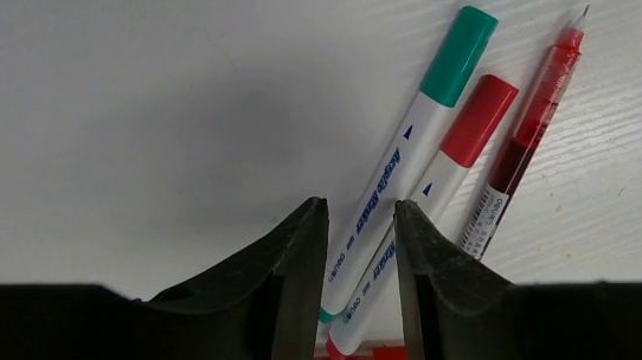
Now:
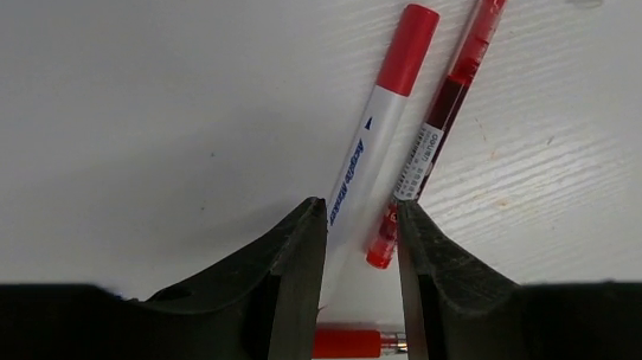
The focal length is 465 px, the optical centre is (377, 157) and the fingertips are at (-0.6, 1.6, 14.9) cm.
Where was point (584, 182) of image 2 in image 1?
out of view
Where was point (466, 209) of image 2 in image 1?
[530, 261]
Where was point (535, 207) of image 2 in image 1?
[601, 257]
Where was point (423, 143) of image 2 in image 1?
[487, 207]
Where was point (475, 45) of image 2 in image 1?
[543, 107]
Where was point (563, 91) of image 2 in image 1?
[637, 143]
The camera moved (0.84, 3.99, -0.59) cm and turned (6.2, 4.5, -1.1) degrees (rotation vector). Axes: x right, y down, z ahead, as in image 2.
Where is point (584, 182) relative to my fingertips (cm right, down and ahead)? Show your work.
Match in image 1: out of view, so can't triangulate
Depth ≈ 18.8 cm
Right of the camera = (x - centre x) × depth / focal length = (584 - 377) × 18.8 / 465 = 8.4 cm
Down from the camera = (y - centre y) × depth / focal length = (182 - 157) × 18.8 / 465 = 1.0 cm
From the fingertips = (right, down, depth) - fingertips = (8.4, 1.0, 18.8) - (-0.6, 1.6, 14.9) = (9.0, -0.6, 3.9) cm
Between the fingers? no
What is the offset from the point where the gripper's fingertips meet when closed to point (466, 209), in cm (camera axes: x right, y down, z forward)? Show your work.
Match in image 1: (530, 261)
Lens distortion: small
With the camera's turn undone = (530, 261) rotated by (-6.2, -4.5, 1.1) degrees = (492, 315)
Shift in y = 315 - 209 = 106 px
Pixels from centre = 315 - 157 = 158 px
Depth = (focal length × move down - pixels from centre × move ahead) / shift = (465 × 3.99 - 158 × (-0.59)) / 106 = (1855.35 - (-93.22)) / 106 = 1948.57 / 106 = 18.4 cm
Right of the camera = (x - centre x) × depth / focal length = (466 - 377) × 18.4 / 465 = 3.5 cm
Down from the camera = (y - centre y) × depth / focal length = (209 - 157) × 18.4 / 465 = 2.1 cm
From the fingertips = (right, down, depth) - fingertips = (3.5, 2.1, 18.4) - (-0.6, 1.6, 14.9) = (4.1, 0.5, 3.5) cm
Between the fingers? no
